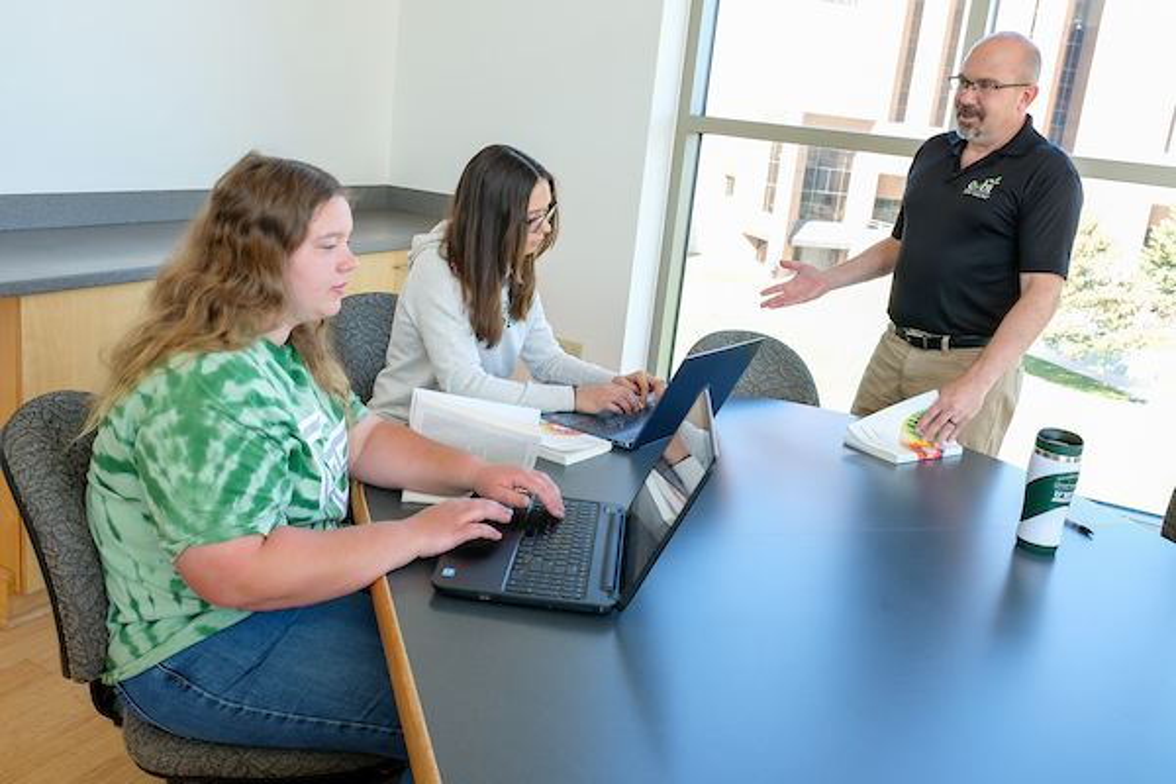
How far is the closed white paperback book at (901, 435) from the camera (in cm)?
187.9
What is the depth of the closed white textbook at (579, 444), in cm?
168.7
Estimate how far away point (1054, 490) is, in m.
1.435
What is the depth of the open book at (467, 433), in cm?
160.1
